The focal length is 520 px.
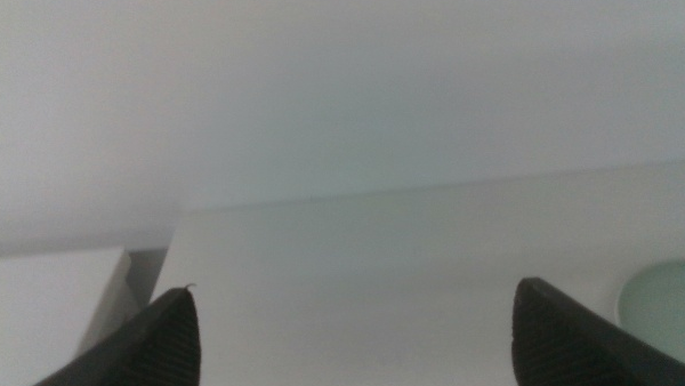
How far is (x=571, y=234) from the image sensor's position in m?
0.588

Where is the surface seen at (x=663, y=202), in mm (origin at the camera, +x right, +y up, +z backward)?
(381, -11, -619)

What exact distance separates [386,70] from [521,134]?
0.194 meters

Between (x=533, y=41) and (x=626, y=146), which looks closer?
(x=533, y=41)

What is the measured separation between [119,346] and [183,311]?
0.065 feet

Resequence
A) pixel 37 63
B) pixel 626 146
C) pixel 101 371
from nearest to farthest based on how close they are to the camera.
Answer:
pixel 101 371
pixel 37 63
pixel 626 146

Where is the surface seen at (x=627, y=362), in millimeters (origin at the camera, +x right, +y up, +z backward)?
(44, -26, -81)

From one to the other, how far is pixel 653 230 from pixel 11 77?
732 mm

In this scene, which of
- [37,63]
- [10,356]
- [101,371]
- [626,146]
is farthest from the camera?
[626,146]

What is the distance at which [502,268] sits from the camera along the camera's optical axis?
1.818ft

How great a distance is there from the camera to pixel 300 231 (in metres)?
0.641

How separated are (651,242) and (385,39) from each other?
36.2cm

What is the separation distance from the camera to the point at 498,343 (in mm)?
475

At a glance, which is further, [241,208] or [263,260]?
[241,208]

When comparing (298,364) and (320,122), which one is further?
(320,122)

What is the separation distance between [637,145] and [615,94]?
8.9 cm

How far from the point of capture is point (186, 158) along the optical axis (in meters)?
0.641

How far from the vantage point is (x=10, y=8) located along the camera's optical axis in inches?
20.81

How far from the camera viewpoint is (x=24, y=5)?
0.528 metres

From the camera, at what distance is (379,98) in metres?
0.605

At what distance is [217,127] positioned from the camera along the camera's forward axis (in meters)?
0.617

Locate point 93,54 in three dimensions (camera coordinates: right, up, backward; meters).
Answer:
(-0.270, 0.151, -0.560)

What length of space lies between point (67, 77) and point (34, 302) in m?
0.256
